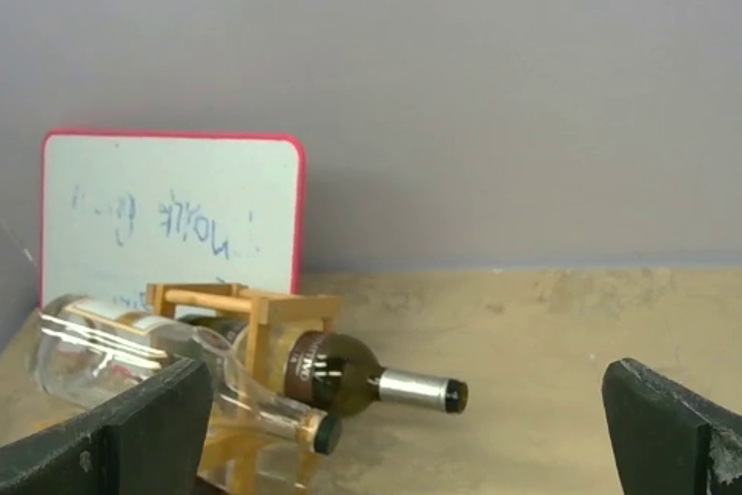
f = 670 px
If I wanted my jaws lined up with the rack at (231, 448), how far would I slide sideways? Should be 13.7 centimeters to the left.
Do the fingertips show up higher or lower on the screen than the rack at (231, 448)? The fingertips are higher in the picture.
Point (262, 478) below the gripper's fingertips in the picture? Yes.
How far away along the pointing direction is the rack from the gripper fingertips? 15.0 centimeters more.
